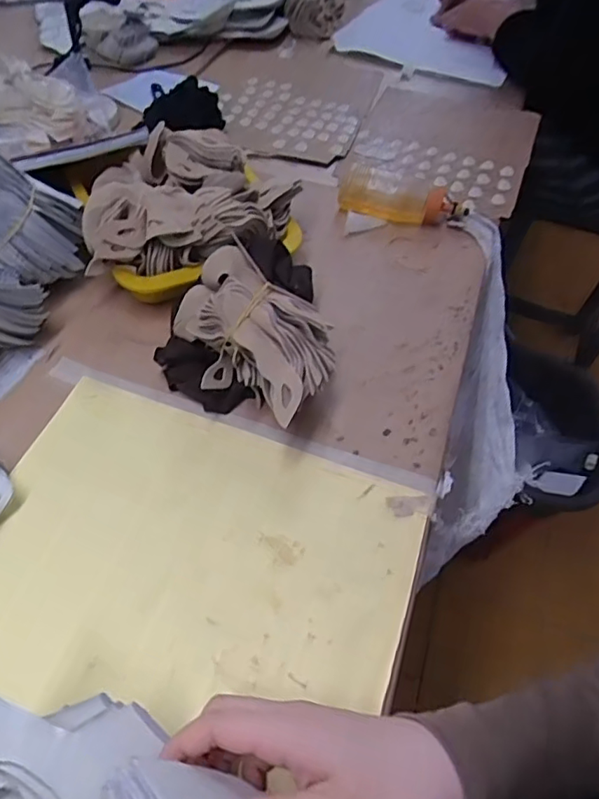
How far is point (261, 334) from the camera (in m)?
0.435
